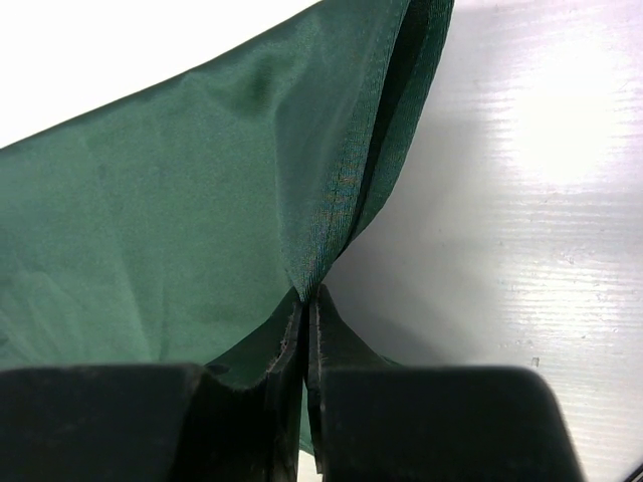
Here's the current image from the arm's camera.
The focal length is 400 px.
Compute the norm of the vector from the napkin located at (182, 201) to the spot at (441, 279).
0.169 m.

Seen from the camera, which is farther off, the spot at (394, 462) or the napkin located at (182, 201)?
The napkin located at (182, 201).

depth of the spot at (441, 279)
0.208 m.

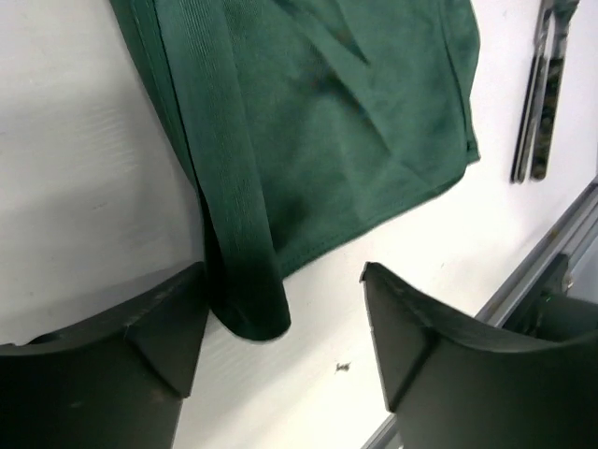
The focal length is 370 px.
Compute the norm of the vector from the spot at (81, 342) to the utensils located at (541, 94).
0.407 m.

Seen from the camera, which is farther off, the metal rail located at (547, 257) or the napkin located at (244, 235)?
The metal rail.

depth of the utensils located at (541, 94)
0.339 m.

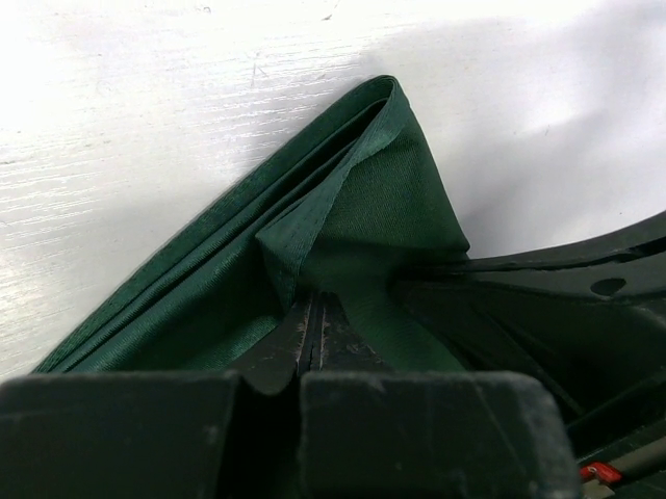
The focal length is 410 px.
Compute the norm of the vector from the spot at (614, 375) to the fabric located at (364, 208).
0.093 m.

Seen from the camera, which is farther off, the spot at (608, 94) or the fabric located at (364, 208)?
The spot at (608, 94).

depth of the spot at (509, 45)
0.159 m.

